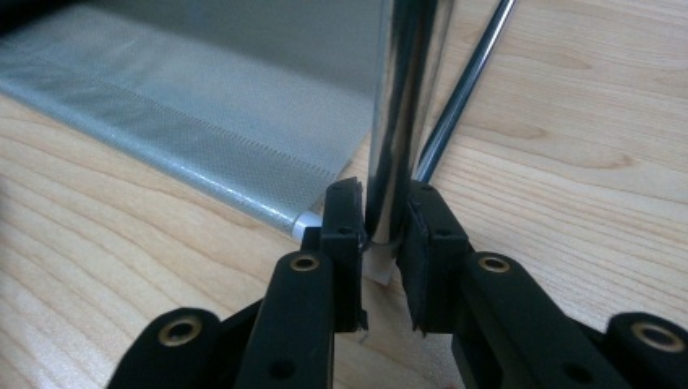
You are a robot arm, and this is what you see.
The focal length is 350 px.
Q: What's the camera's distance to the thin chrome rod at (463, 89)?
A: 162 millimetres
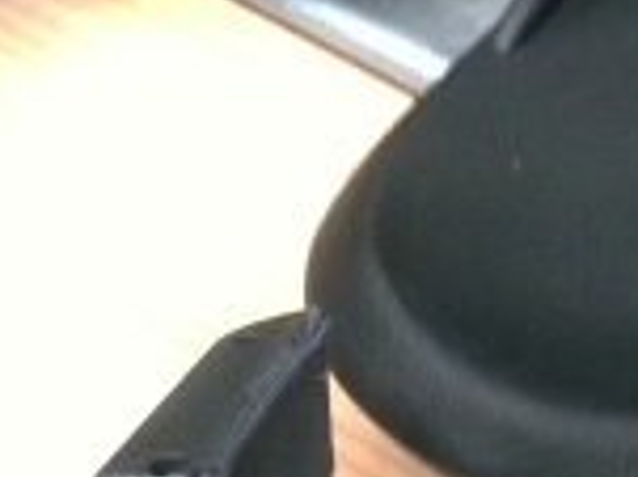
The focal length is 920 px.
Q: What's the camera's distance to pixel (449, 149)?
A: 166 millimetres
